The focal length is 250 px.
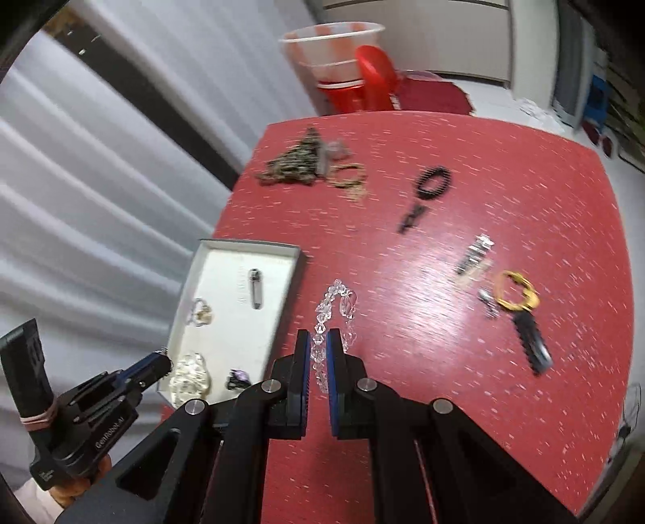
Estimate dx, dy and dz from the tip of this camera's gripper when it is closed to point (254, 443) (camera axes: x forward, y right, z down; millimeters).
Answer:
(-80, -16, 4)

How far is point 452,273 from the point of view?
0.261 meters

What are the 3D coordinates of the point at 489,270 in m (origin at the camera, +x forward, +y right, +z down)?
(0.242, 0.207, -0.007)

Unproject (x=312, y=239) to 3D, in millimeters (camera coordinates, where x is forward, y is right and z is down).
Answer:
(352, -4, -52)

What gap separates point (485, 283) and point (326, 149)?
0.310 m

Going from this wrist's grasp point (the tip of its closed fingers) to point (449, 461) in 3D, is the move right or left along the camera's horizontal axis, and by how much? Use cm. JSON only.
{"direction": "right", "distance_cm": 3.0}

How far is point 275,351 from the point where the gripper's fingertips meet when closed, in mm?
183

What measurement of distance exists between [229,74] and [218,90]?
83 mm

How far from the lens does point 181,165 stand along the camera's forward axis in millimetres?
489

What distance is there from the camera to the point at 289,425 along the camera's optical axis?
0.060 metres

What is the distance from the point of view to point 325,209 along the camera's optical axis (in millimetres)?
361

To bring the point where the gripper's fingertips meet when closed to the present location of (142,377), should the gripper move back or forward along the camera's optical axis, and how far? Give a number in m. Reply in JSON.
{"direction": "forward", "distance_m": 0.037}

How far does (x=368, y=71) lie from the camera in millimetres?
548

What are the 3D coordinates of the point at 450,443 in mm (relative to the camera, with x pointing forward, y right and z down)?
(45, 34, 42)

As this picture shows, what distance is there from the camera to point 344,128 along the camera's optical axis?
41.5cm

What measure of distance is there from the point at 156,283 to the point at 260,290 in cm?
31.7

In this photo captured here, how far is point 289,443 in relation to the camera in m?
0.265

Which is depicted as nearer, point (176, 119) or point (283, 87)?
point (176, 119)

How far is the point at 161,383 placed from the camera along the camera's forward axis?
0.347 meters

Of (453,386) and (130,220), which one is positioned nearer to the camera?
(453,386)

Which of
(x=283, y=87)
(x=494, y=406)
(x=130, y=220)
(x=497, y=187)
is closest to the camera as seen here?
(x=494, y=406)

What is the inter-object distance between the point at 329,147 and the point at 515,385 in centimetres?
43.1

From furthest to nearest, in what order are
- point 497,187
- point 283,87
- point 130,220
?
point 283,87 > point 130,220 > point 497,187

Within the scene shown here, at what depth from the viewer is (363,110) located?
1003mm

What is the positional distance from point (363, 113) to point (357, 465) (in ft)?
1.894

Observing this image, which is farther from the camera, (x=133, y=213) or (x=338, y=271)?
(x=133, y=213)

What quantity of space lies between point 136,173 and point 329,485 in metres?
0.640
